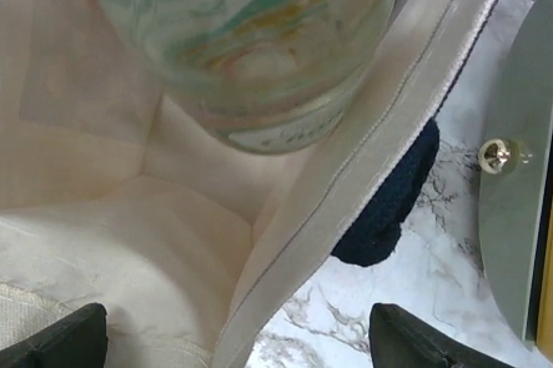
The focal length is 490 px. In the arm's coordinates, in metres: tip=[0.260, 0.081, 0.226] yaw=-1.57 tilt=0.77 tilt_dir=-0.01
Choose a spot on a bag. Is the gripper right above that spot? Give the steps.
Bag: pixel (96, 186)
Going straight down, the gripper lands at: (238, 310)
Error right in the picture ≈ -0.086 m
Error up in the picture ≈ 0.040 m
Picture right, in the arm's axes = (cos(yaw), sin(yaw)) = (cos(-1.57), sin(-1.57)) = (0.001, -1.000)
Picture up, in the arm's axes = (-sin(yaw), cos(yaw)) = (1.000, 0.001)
Move = error right * picture right + error up * picture up = -0.086 * (0.001, -1.000) + 0.040 * (1.000, 0.001) = (0.040, 0.086) m
New position = tip + move = (0.260, 0.081) + (0.040, 0.086) = (0.300, 0.167) m
Distance to move = sqrt(0.040^2 + 0.086^2) = 0.095 m
Lined up (within 0.02 m)? 0.095 >= 0.02, so no
